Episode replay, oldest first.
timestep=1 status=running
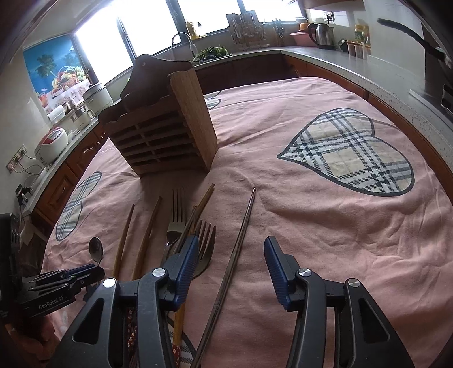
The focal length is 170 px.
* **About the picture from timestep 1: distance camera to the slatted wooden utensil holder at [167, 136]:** 20.0 cm
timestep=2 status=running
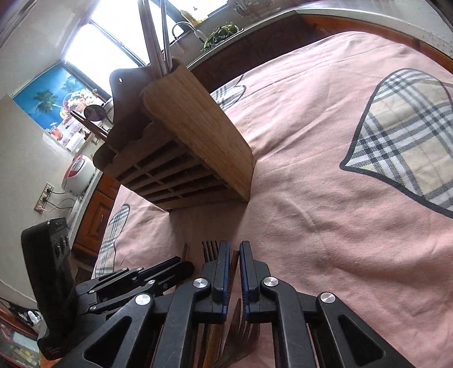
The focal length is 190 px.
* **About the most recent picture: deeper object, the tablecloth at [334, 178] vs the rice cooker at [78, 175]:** the rice cooker
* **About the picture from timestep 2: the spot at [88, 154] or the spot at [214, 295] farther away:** the spot at [88, 154]
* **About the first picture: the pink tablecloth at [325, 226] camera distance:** 14.1 cm
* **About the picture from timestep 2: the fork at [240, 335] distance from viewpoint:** 10.6 cm
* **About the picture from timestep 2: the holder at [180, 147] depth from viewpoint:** 13.6 cm
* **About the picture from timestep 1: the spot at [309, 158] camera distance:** 20.1 cm
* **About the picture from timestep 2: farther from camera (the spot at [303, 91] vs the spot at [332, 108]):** the spot at [303, 91]
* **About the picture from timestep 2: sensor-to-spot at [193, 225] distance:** 21.2 cm
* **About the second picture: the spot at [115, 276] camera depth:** 15.9 cm
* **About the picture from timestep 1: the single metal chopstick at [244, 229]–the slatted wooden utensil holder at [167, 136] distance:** 14.5 cm
